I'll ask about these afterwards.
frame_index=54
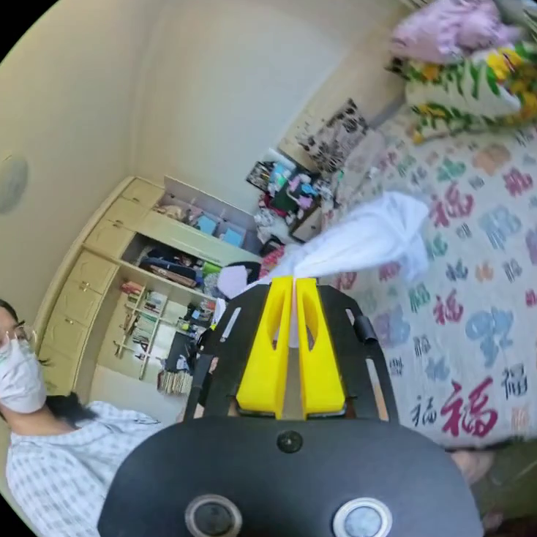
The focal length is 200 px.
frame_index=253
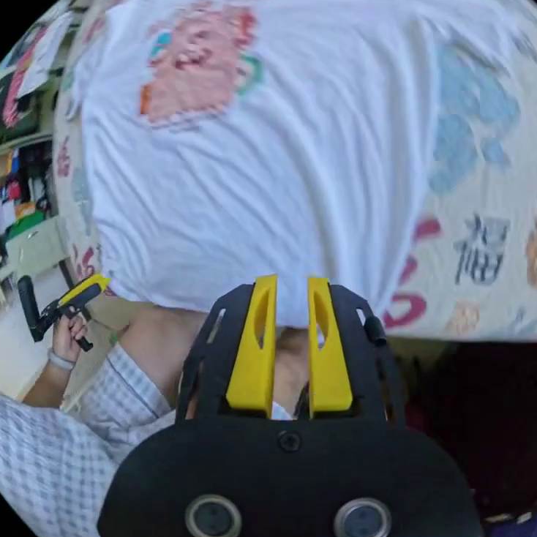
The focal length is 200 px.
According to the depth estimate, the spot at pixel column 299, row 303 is 0.236 m from the camera.
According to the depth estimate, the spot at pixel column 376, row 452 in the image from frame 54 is 0.034 m from the camera.
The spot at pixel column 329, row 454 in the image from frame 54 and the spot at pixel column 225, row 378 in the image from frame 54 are 0.042 m apart.
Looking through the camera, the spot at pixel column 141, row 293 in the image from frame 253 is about 0.343 m away.
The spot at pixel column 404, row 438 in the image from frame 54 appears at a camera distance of 0.035 m.
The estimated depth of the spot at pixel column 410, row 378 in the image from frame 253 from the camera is 0.793 m.
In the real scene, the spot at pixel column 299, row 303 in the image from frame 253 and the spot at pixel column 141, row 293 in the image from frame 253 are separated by 0.292 m, point to point.
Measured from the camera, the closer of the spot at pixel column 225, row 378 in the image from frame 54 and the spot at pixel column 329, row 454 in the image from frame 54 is the spot at pixel column 329, row 454 in the image from frame 54.
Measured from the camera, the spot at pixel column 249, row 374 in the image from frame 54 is 0.065 m away.
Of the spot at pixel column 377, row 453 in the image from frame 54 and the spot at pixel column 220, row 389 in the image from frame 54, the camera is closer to the spot at pixel column 377, row 453 in the image from frame 54.
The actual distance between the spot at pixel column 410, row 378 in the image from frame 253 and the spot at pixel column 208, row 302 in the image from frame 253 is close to 1.077 m.
